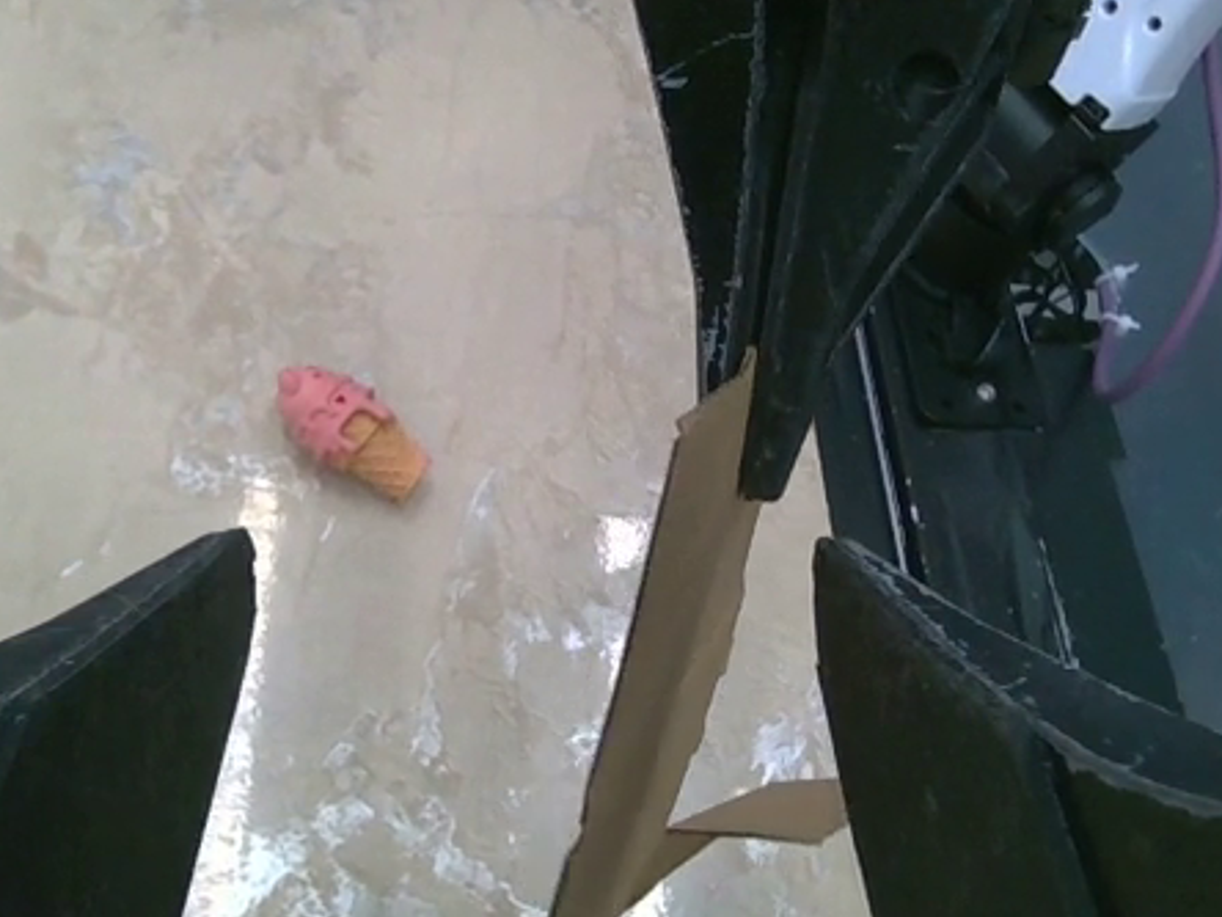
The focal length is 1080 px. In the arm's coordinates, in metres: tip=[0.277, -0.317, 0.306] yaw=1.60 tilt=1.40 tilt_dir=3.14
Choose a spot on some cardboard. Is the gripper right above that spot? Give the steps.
Cardboard: pixel (653, 731)
Where the gripper would land: (434, 859)
Gap right in the picture ≈ 0.024 m
Gap up in the picture ≈ -0.015 m, after correcting for the viewing angle (in raw pixels, the point is above the landing spot)
Picture right, in the arm's axes = (cos(yaw), sin(yaw)) = (cos(1.60), sin(1.60)) = (-0.029, 1.000)
Picture up, in the arm's axes = (-sin(yaw), cos(yaw)) = (-1.000, -0.029)
Move = gap right × picture right + gap up × picture up = 0.024 × (-0.029, 1.000) + (-0.015) × (-1.000, -0.029) = (0.014, 0.024) m
Target = tip + move = (0.277, -0.317) + (0.014, 0.024) = (0.291, -0.293) m
Distance to move = √(0.014² + 0.024²) = 0.028 m
Lined up (within 0.02 m)? 0.028 ≥ 0.02, so no
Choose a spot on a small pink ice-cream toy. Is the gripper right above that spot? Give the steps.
Small pink ice-cream toy: pixel (334, 414)
Where the gripper would land: (434, 859)
Gap right in the picture ≈ -0.053 m
Gap up in the picture ≈ 0.161 m
Picture right, in the arm's axes = (cos(yaw), sin(yaw)) = (cos(1.60), sin(1.60)) = (-0.029, 1.000)
Picture up, in the arm's axes = (-sin(yaw), cos(yaw)) = (-1.000, -0.029)
Move = gap right × picture right + gap up × picture up = -0.053 × (-0.029, 1.000) + 0.161 × (-1.000, -0.029) = (-0.159, -0.058) m
Target = tip + move = (0.277, -0.317) + (-0.159, -0.058) = (0.118, -0.375) m
Distance to move = √((-0.159)² + (-0.058)²) = 0.169 m
Lined up (within 0.02 m)? 0.169 ≥ 0.02, so no
